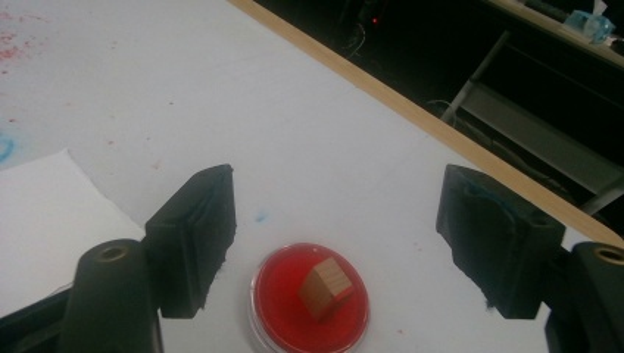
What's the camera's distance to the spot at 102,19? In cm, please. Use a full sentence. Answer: The spot at 102,19 sits 38.3 centimetres from the camera.
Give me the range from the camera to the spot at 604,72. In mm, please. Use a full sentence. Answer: From the viewpoint of this photo, the spot at 604,72 is 1162 millimetres away.
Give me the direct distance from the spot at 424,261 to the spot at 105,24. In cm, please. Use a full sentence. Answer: The 3D distance between the spot at 424,261 and the spot at 105,24 comes to 44.0 centimetres.
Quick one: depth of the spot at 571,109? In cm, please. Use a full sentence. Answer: The distance between the lens and the spot at 571,109 is 127.0 centimetres.
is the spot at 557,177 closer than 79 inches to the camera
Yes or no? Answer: Yes
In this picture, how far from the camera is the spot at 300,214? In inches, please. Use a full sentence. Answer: In this image, the depth of the spot at 300,214 is roughly 10.5 inches.
